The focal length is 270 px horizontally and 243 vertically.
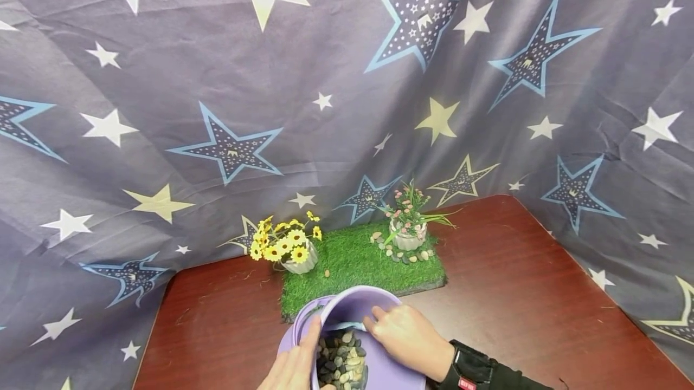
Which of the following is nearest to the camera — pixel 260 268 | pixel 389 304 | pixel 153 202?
pixel 389 304

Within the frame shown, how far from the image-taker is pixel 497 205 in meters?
0.74

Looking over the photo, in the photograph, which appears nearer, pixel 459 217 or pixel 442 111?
pixel 442 111

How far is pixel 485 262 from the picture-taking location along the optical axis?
2.069 ft

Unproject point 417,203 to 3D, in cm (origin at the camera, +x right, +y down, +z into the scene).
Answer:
(13.8, 2.2, 62.2)

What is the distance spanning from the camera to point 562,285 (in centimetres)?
57.0

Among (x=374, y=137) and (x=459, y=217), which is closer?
(x=374, y=137)

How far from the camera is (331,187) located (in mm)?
572

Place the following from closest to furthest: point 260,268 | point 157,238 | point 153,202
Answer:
point 153,202 < point 157,238 < point 260,268

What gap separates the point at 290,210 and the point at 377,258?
0.828ft

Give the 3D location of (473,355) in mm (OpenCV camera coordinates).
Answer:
(153, 238, 353)

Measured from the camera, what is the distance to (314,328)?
0.34 meters

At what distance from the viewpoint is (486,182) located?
0.72 meters

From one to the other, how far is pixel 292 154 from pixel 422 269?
417mm

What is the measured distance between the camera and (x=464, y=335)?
1.737 ft

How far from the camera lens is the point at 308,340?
0.32 m

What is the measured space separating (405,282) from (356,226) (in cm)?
20.9

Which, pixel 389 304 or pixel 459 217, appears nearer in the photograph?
pixel 389 304

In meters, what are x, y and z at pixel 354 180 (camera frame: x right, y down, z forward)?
(-0.010, -0.036, 0.589)

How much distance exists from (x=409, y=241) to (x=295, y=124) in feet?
1.28

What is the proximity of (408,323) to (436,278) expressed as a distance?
259 millimetres

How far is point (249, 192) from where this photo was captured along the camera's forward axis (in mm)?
587

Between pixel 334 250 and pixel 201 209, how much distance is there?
0.33 meters
